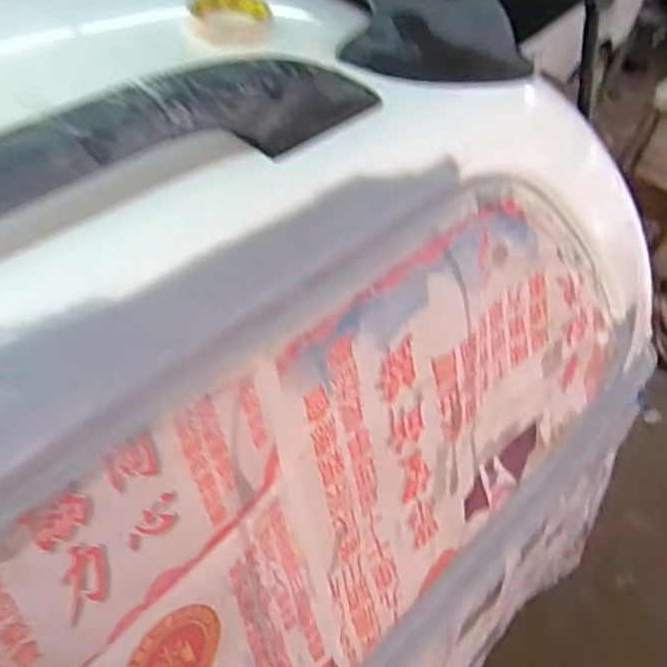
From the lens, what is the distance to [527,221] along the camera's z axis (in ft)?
2.426

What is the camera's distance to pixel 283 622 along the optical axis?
584mm

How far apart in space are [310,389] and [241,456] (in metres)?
0.094

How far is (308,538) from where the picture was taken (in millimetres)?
589

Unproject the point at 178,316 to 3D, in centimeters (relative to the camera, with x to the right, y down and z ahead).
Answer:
(-10.2, -1.2, 41.1)

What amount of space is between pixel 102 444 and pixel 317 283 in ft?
0.676

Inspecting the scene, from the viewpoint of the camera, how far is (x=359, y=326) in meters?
0.572

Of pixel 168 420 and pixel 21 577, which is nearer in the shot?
pixel 21 577

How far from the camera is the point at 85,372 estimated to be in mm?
370

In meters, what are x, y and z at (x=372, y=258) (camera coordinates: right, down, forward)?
(0.028, -0.064, 0.552)

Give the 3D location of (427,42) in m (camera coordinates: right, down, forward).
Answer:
(0.084, -0.274, 0.628)

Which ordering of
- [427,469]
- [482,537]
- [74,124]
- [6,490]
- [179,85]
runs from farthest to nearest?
[482,537] → [427,469] → [179,85] → [74,124] → [6,490]

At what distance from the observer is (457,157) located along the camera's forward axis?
2.068 ft

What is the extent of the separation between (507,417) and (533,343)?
0.093 m

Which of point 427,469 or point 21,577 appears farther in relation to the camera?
point 427,469

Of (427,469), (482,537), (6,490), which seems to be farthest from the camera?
(482,537)

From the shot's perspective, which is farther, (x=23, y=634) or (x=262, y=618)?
(x=262, y=618)

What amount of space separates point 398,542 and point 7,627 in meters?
0.427

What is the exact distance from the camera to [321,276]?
1.668ft

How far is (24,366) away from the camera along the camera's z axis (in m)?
0.341

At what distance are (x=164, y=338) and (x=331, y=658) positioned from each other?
0.412 m

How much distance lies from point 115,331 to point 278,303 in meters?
0.134

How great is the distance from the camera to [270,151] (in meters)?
0.501
